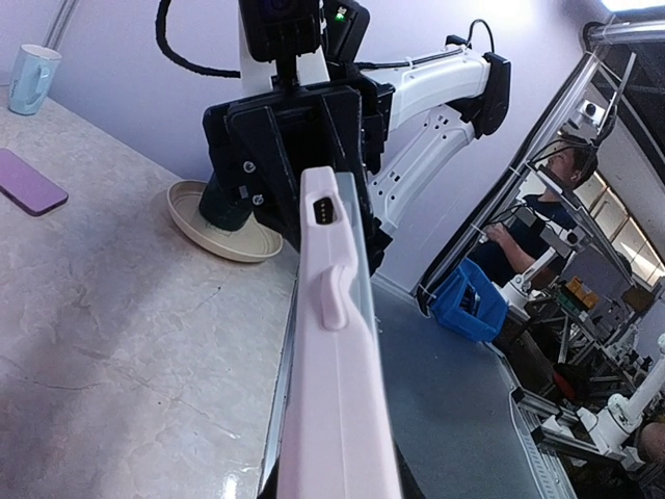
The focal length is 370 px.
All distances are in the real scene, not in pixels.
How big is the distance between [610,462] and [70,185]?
3.965 feet

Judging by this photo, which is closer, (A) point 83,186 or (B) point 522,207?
(A) point 83,186

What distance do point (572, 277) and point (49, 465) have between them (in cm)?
468.5

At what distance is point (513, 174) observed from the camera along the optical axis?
685 millimetres

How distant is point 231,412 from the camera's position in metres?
0.298

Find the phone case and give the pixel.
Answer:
(338, 395)

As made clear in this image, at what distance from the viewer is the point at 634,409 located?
62.1cm

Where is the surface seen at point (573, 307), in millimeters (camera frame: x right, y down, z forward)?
(2554, 606, 3320)

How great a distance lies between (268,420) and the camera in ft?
1.030

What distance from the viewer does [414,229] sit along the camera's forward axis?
76.1 cm

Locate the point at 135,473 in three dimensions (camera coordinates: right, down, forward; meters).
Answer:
(-0.138, 0.155, 0.197)

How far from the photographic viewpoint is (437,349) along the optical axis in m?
0.652

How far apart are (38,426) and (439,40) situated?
785mm

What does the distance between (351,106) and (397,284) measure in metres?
0.667

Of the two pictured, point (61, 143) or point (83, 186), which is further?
point (61, 143)

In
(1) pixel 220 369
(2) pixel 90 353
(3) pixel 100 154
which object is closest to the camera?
(2) pixel 90 353

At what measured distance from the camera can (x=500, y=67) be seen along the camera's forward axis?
0.412 meters

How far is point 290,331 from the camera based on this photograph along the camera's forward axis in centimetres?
45.3
